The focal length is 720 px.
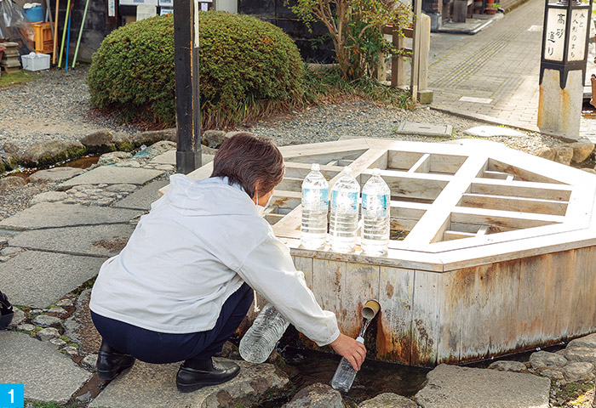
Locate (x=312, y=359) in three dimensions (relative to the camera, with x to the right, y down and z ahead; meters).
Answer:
(0.07, 0.80, 3.71)

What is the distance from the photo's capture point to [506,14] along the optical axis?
25.2 meters

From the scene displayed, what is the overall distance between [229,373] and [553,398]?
1.45m

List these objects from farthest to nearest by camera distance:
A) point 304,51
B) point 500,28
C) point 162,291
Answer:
1. point 500,28
2. point 304,51
3. point 162,291

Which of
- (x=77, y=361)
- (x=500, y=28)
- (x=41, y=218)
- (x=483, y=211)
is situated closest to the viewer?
(x=77, y=361)

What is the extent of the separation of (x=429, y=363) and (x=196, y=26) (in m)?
3.29

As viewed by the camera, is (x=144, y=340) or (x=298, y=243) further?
(x=298, y=243)

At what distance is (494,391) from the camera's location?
3225mm

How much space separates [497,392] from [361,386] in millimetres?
629

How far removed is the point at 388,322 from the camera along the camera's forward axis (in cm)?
354

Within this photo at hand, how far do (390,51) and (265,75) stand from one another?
2321mm

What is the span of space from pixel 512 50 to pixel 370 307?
1409 cm

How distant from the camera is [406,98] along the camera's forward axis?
9.57 m

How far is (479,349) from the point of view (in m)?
3.57

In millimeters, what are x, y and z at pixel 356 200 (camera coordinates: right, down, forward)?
(281, -18, 3494)

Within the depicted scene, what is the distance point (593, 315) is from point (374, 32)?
6.41 meters

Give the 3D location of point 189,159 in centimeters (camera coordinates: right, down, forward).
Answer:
(-87, -36, 581)

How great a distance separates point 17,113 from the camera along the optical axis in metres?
8.95

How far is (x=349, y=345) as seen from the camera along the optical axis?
302 centimetres

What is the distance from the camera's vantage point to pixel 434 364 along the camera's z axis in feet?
11.5

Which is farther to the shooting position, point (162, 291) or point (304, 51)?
point (304, 51)

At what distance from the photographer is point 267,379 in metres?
3.25
